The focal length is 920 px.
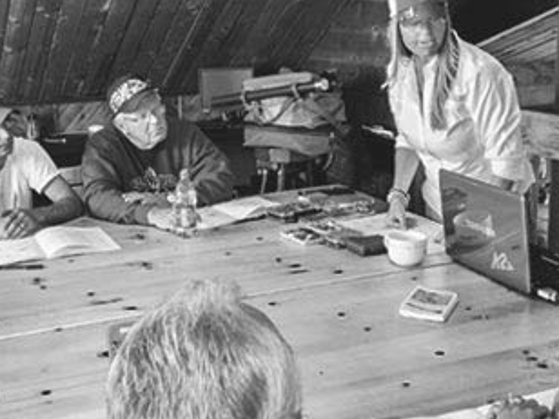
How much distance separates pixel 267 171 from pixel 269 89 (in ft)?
1.60

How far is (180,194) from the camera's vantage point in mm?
2930

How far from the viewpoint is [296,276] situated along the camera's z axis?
2.43 meters

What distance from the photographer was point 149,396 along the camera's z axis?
1002 mm

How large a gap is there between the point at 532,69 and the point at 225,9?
6.10 feet

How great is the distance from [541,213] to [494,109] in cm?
440

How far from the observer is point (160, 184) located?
344 centimetres

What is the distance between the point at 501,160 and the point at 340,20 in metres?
3.03

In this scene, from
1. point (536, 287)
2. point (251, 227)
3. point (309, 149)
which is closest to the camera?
point (536, 287)

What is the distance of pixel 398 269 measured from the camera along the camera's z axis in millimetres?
2468

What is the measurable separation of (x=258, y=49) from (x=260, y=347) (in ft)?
16.9

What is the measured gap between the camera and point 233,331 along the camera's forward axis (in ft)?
3.35

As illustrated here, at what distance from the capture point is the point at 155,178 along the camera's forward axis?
3.47 m

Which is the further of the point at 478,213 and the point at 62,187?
the point at 62,187

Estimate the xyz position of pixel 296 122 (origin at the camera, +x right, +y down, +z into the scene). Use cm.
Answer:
(9, -48, 507)

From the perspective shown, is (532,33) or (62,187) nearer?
(62,187)

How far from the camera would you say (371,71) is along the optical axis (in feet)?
18.7

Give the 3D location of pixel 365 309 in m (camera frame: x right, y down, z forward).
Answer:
(0.20, 0.23, 2.16)

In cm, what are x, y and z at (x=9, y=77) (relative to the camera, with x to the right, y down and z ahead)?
(-163, -80, 543)

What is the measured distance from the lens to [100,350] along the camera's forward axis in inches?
75.1

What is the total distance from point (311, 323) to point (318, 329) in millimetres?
39

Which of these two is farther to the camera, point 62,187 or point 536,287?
point 62,187

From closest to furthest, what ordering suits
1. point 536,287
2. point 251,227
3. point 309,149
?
point 536,287
point 251,227
point 309,149
